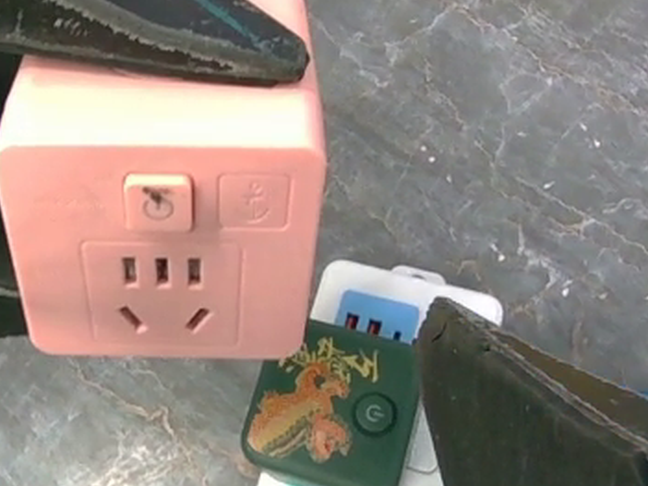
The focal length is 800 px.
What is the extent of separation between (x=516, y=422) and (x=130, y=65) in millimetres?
88

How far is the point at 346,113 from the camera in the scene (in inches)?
16.92

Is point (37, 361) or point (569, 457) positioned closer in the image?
point (569, 457)

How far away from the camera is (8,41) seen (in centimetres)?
13.8

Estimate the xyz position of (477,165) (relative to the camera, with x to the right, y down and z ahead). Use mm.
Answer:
(73, -38, 411)

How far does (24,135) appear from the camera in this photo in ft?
0.430

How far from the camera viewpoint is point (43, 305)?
0.503ft

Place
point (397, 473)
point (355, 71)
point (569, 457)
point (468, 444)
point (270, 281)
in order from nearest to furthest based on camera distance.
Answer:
point (569, 457) → point (468, 444) → point (270, 281) → point (397, 473) → point (355, 71)

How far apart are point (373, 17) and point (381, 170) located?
0.313 ft

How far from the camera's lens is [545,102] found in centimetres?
42.1

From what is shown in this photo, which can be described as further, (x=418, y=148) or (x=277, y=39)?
(x=418, y=148)

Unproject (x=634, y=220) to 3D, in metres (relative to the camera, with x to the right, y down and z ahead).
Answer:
(0.140, -0.010, 0.393)

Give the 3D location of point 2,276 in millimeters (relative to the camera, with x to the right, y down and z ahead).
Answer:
(-77, 8, 182)

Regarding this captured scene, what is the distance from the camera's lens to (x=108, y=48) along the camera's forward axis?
13.9 centimetres

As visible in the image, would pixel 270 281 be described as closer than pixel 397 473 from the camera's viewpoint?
Yes

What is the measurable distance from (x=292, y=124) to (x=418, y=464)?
0.740ft

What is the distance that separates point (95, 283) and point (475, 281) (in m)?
0.264

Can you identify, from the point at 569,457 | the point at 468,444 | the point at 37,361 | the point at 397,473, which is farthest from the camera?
the point at 37,361

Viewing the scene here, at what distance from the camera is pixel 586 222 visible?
0.395 metres

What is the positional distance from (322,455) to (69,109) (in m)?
0.178

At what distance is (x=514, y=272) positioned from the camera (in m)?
0.389

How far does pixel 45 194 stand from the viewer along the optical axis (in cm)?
13.7

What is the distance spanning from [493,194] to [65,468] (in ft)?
0.807
